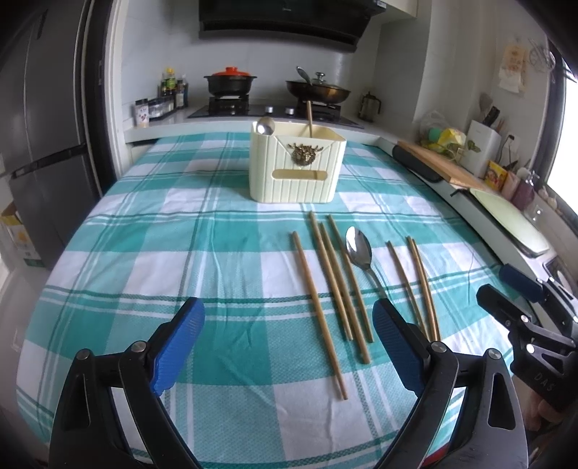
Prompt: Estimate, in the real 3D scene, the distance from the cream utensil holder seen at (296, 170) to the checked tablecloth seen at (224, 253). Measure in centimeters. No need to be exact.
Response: 18

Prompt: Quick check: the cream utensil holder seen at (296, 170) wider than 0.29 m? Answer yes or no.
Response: no

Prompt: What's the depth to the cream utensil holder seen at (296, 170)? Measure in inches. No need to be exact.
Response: 14

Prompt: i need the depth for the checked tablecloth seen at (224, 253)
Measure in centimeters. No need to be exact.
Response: 29

